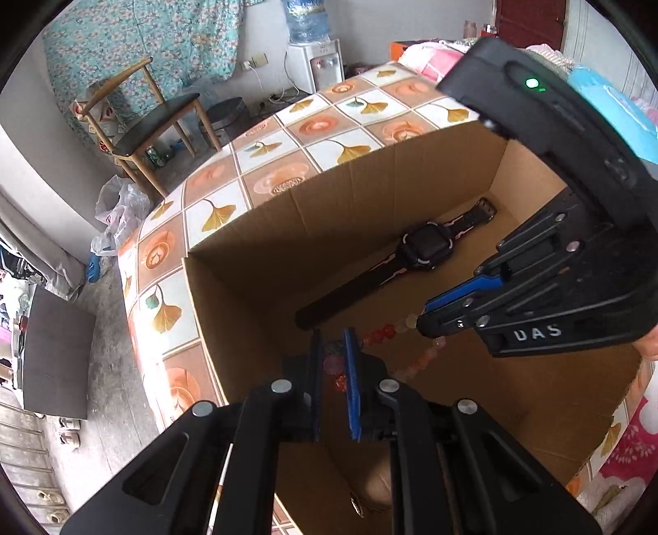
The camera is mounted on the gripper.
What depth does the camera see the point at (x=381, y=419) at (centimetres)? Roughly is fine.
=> 7
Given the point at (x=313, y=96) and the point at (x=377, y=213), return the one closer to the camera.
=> point at (x=377, y=213)
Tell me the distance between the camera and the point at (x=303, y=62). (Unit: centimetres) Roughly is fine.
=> 113
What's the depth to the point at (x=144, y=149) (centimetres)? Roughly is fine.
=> 68
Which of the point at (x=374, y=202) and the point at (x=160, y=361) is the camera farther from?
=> point at (x=160, y=361)
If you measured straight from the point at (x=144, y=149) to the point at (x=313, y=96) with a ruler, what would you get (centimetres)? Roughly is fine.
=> 76
